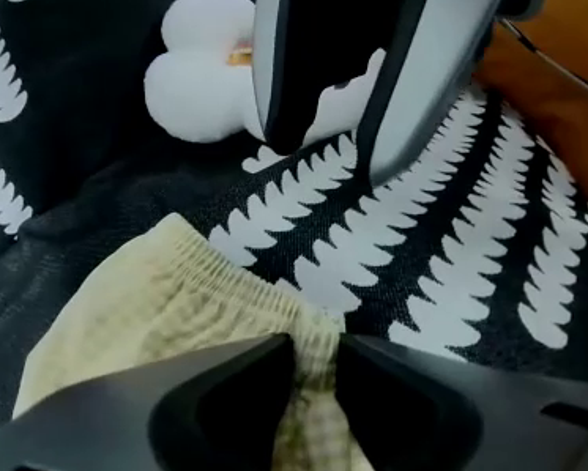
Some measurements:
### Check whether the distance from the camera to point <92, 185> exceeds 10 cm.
yes

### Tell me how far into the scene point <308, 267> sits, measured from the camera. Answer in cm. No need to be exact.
14 cm

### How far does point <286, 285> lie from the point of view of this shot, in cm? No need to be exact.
13 cm

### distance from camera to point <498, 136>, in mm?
186 mm

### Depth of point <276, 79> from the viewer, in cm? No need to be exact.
9 cm

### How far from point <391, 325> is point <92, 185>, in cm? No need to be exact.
31 cm

